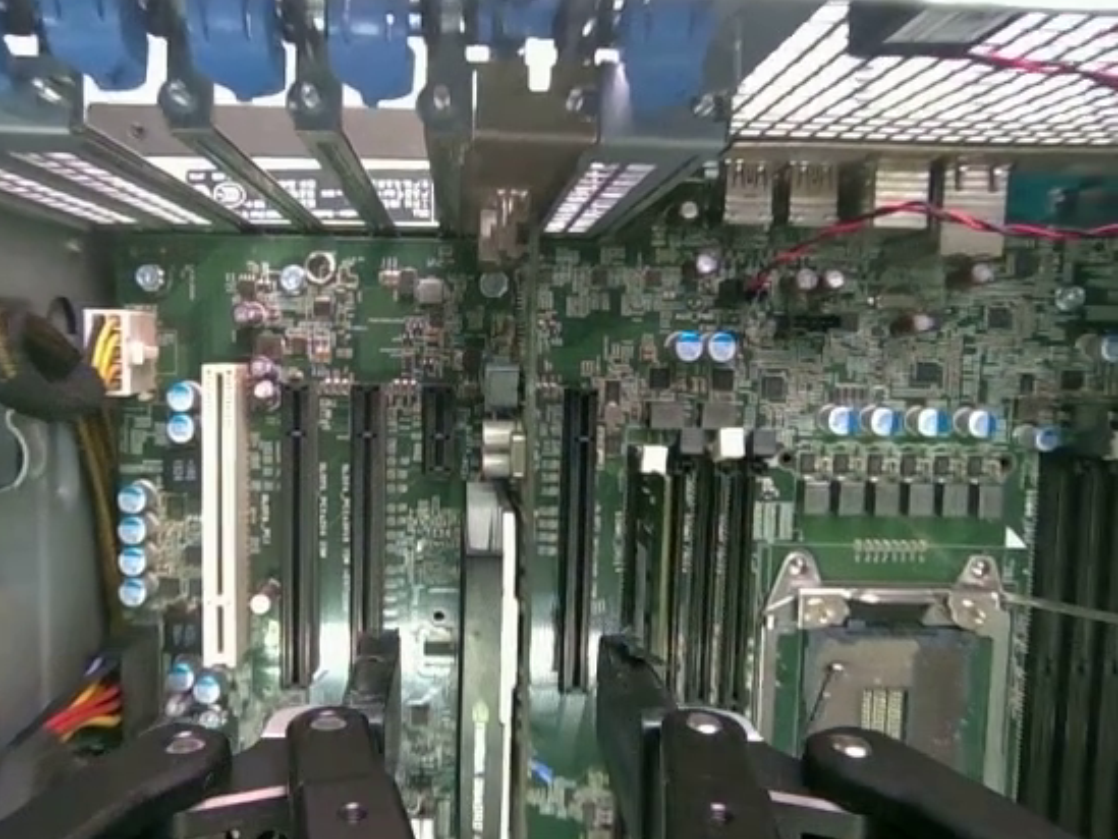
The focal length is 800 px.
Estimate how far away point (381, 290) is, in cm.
23.5
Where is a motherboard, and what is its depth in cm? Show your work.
Pixel: (758, 451)
Edges: (125, 581), (1041, 475)
Size in pixels = √((1041 − 125)² + (581 − 475)²) = 922 px
Physical size ≈ 27.4 cm
Distance from the camera = focal length × physical size ÷ size in pixels = 800 × 27.4 ÷ 922 = 23.8 cm
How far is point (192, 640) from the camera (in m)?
0.237
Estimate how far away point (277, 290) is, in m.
0.234
